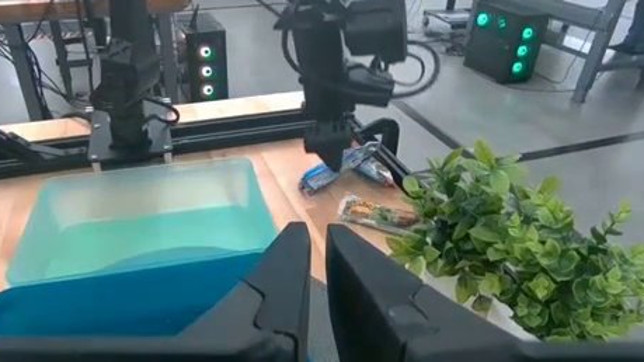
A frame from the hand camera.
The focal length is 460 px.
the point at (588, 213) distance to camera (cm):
215
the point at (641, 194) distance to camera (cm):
232
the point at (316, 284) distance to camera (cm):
49
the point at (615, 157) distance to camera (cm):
261
